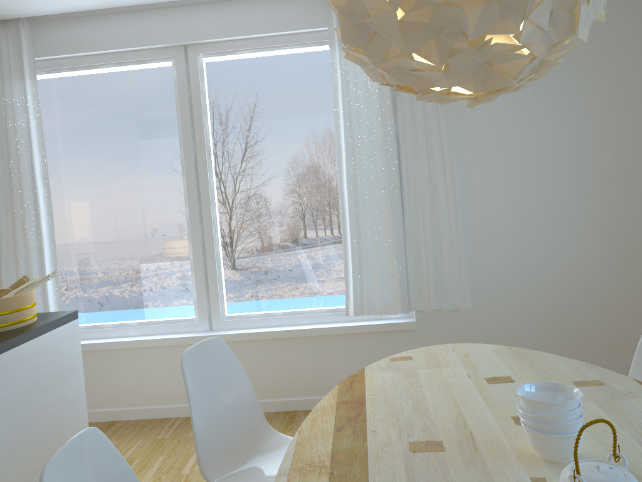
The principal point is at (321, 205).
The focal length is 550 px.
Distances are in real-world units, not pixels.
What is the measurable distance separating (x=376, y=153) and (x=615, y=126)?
150 cm

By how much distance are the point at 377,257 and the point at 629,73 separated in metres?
1.94

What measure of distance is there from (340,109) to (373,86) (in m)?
0.25

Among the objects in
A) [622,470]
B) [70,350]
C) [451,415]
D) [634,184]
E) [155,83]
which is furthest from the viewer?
[155,83]

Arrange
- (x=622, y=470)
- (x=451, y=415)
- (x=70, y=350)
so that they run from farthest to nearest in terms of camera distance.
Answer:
(x=70, y=350)
(x=451, y=415)
(x=622, y=470)

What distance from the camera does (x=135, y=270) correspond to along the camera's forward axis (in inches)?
149

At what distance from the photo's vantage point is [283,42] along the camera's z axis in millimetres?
3644

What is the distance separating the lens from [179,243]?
377 centimetres

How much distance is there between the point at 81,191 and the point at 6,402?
6.41 ft

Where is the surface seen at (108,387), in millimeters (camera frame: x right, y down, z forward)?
(-1433, 1221, 3736)

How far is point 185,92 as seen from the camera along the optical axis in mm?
3699

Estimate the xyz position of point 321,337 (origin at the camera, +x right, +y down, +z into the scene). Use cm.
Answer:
(1, 86, 363)

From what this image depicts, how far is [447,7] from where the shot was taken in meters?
1.03

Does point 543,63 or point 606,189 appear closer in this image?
point 543,63

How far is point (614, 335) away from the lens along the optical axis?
11.5ft

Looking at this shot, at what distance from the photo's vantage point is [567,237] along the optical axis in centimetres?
350

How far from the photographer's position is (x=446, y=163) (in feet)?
11.4

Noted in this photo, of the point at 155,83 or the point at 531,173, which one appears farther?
the point at 155,83

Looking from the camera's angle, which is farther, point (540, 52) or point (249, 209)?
point (249, 209)

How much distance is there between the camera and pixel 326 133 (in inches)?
145

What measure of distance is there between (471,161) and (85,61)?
2641mm

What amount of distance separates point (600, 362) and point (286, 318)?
2.03 meters

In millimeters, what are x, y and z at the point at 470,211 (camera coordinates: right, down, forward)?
(953, 33, 3538)
